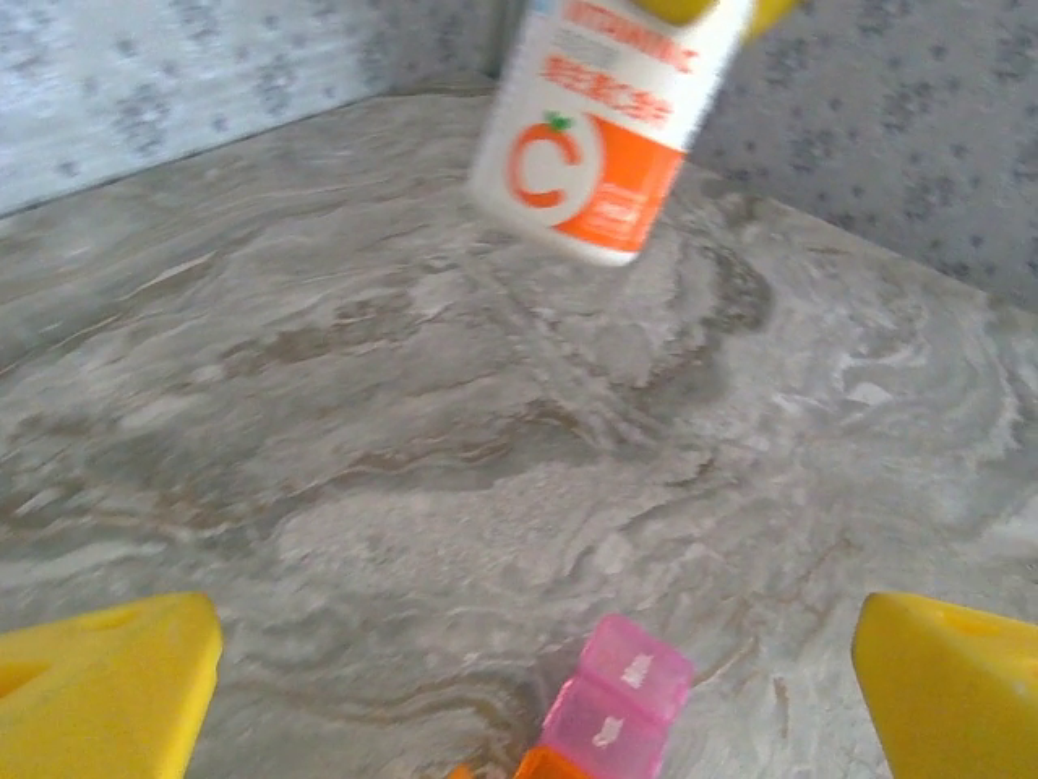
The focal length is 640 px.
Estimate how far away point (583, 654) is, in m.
0.240
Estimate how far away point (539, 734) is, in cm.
23.7
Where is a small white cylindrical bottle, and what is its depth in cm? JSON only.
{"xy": [592, 138], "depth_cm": 12.7}
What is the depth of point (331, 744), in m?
0.222
